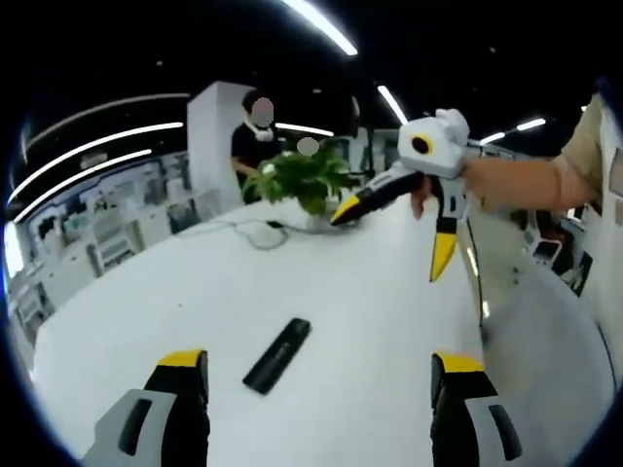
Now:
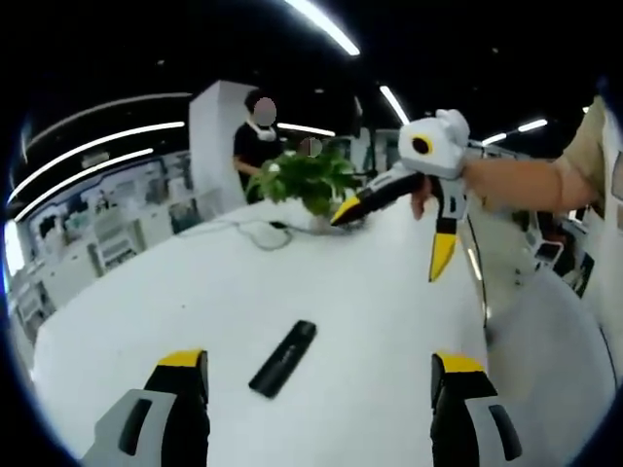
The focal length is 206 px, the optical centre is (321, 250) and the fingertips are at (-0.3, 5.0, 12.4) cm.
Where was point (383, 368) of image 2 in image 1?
[378, 367]
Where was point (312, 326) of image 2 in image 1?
[307, 323]
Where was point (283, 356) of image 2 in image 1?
[277, 354]
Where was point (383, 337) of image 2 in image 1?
[378, 336]
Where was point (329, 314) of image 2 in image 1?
[324, 314]
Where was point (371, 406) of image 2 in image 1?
[365, 404]
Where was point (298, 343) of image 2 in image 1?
[292, 341]
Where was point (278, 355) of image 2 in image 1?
[272, 352]
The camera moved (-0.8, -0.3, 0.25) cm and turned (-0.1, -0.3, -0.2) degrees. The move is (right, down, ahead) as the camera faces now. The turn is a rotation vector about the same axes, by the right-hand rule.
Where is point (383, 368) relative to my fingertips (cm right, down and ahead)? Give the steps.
In image 1: (378, 367)
Lens distortion: too large to triangulate
Estimated depth ≈ 25.7 cm
Right of the camera ≈ 9.0 cm
Down from the camera ≈ 17.3 cm
From the fingertips = (right, down, depth) − fingertips = (9.0, 17.3, 25.7) − (-0.3, 5.0, 12.4) = (9.3, 12.3, 13.3) cm
Between the fingers? no
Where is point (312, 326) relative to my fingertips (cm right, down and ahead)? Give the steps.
In image 1: (307, 323)
Lens distortion: small
Corrected for the turn = (307, 323) rotated by (0.1, 0.3, 0.2) degrees = (308, 323)
Parallax in x = 308 − 312 = -4 px, too small to triangulate
Estimated depth ≈ 33.0 cm
Right of the camera ≈ -1.4 cm
Down from the camera ≈ 12.8 cm
From the fingertips = (right, down, depth) − fingertips = (-1.4, 12.8, 33.0) − (-0.3, 5.0, 12.4) = (-1.1, 7.8, 20.6) cm
Between the fingers? no
